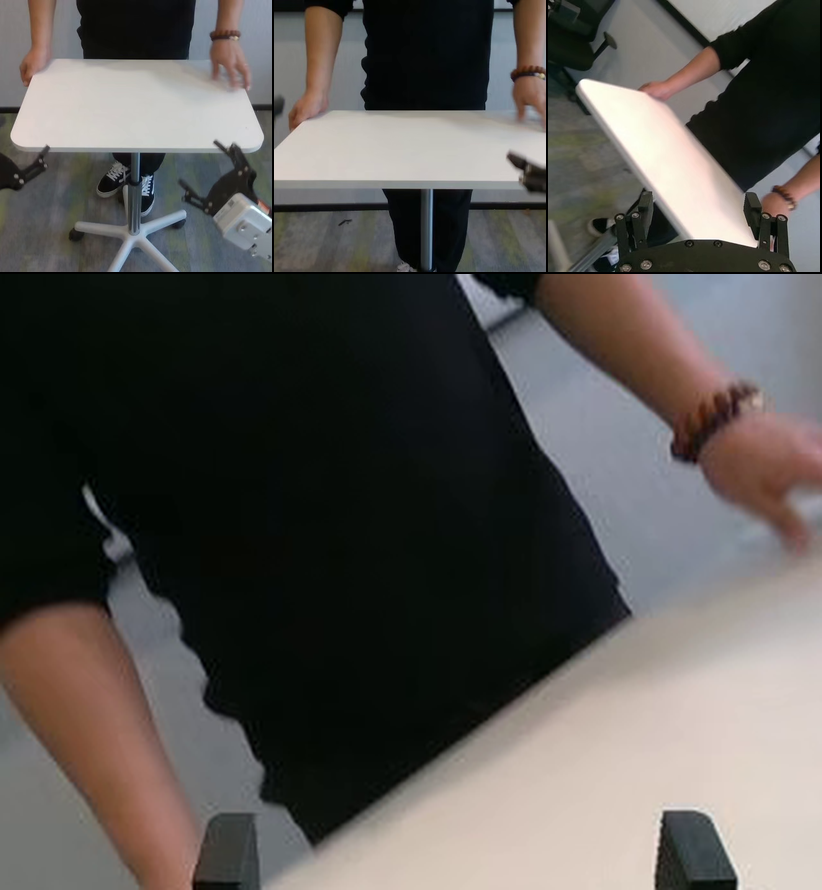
1. How far is the tabletop seen at 818,706 located from point 811,658, in metres? Number only.
0.060
2. I need the actual distance from point 702,359 to point 427,501, not the on-screen one. Answer in metres. Number only.
0.250
3. Tell me: point 136,624 or point 811,658, which is nearer the camera?
point 811,658
4. Depth ordering question: the tabletop seen at 818,706 in front of point 525,601 relative to the camera?
Yes.
5. Say the depth of point 427,501. Answer in metres. Number only.
0.788
6. How much distance separates the camera from point 784,808, in metres? Number only.
0.490
